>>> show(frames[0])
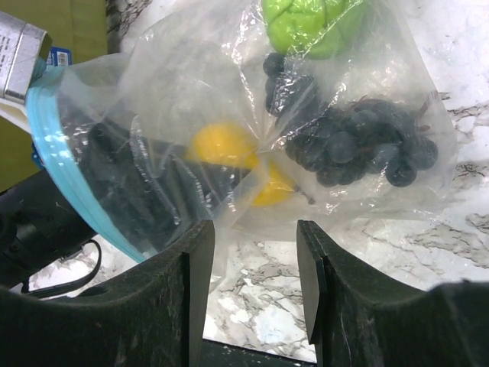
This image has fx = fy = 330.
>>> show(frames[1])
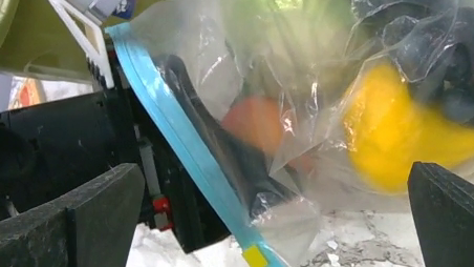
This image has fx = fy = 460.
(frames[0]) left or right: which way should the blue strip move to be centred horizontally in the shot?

right

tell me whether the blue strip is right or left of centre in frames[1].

left

